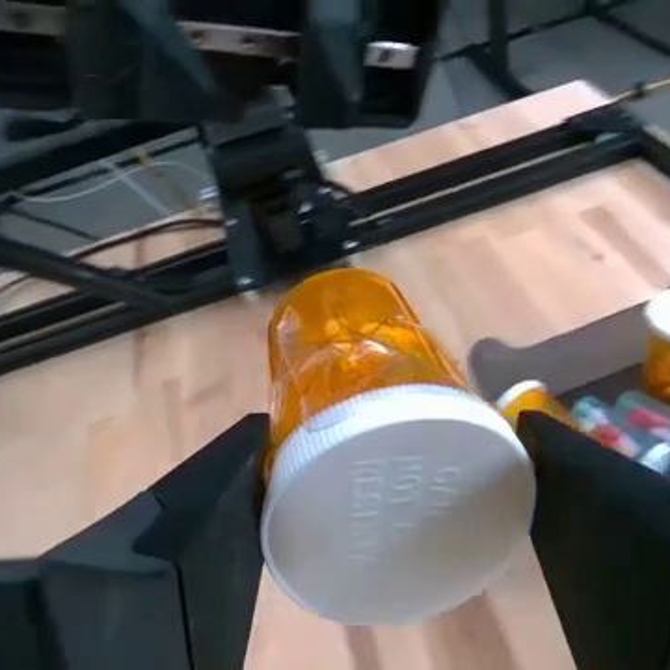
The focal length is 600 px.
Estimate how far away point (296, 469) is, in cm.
8.4
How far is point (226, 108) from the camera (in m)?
0.222
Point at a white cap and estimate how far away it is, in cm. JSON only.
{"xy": [401, 486], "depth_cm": 8.7}
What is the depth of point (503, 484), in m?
0.090
